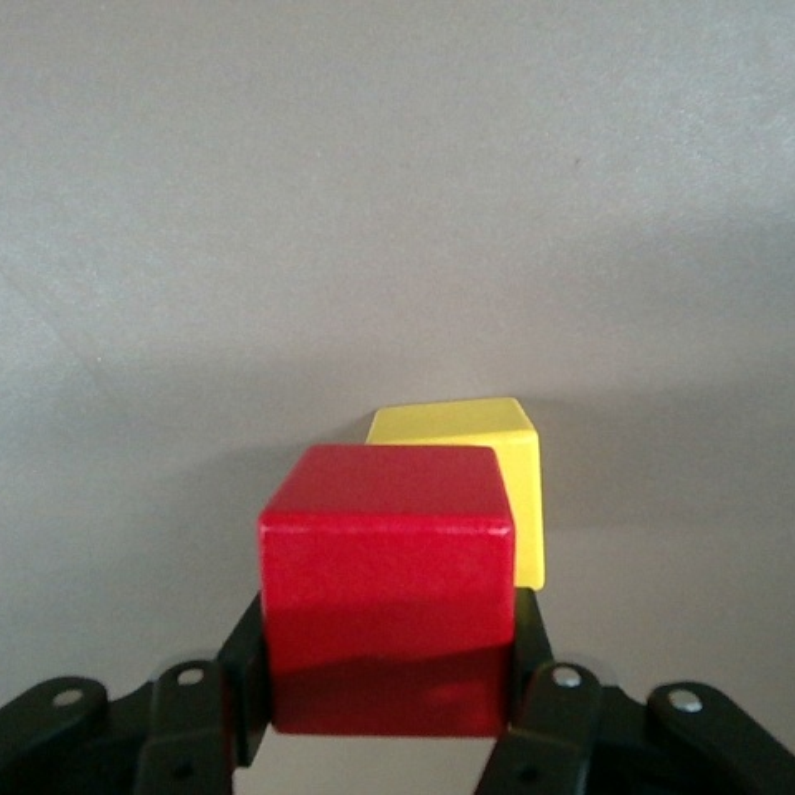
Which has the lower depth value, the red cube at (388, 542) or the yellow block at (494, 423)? The red cube sits closer.
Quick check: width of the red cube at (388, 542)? 48 mm wide.
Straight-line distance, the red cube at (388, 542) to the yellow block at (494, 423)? It comes to 90 mm.
